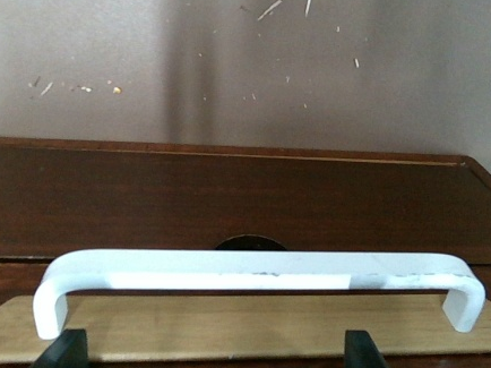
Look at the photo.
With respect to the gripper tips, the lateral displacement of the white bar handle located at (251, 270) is 1.3 centimetres to the right.
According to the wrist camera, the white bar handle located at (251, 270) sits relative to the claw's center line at 3.4 centimetres up.
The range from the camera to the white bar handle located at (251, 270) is 14.8 centimetres.
